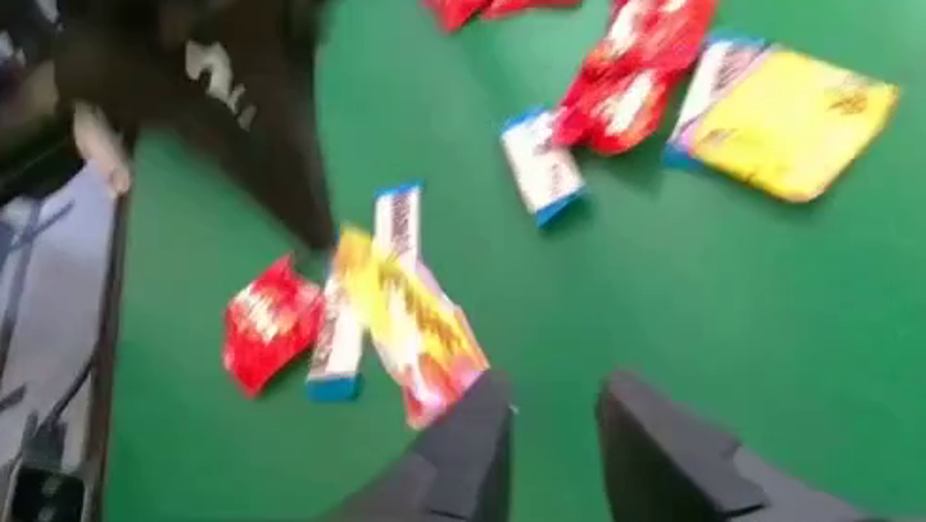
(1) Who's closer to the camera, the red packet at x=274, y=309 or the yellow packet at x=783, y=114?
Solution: The yellow packet
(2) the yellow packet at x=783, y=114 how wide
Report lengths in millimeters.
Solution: 94 millimeters
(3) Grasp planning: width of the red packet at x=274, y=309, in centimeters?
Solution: 7 centimeters
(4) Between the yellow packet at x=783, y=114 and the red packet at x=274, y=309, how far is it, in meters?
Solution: 0.31 meters
